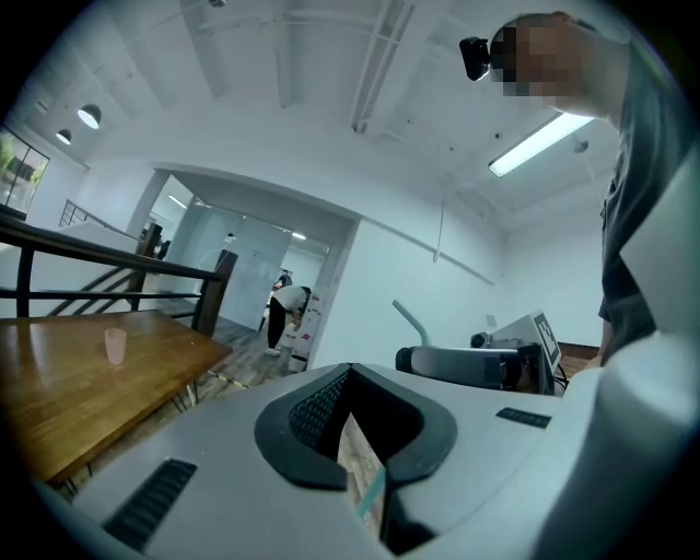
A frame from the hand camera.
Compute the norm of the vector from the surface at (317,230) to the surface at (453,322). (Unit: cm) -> roughly 326.3 centimeters
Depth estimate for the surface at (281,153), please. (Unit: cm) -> I'd say 168.4 centimeters.
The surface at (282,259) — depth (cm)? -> Its depth is about 363.6 centimeters.
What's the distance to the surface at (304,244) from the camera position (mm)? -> The depth is 3921 millimeters.
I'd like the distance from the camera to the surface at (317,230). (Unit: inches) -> 146.5 inches.
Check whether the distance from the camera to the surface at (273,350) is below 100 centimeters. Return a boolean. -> false
